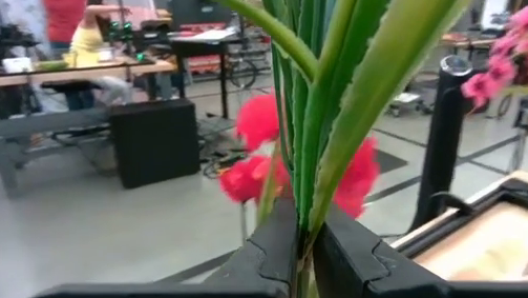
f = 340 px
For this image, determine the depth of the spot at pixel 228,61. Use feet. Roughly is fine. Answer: 12
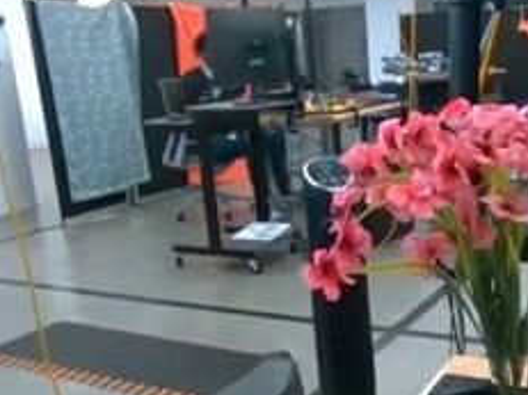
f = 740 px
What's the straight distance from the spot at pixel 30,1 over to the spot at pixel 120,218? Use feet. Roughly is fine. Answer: 6
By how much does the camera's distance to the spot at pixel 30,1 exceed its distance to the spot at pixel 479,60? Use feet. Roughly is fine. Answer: 15
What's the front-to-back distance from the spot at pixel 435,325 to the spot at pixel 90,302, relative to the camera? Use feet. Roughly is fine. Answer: 3
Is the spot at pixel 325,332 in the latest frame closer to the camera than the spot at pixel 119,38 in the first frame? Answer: yes
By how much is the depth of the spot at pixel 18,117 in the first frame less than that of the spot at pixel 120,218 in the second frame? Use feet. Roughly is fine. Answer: 12
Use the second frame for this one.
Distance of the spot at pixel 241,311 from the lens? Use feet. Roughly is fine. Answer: 13
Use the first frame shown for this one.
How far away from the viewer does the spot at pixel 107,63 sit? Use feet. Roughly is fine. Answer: 8
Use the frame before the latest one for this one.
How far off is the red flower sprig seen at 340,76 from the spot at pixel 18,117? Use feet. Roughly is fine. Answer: 9
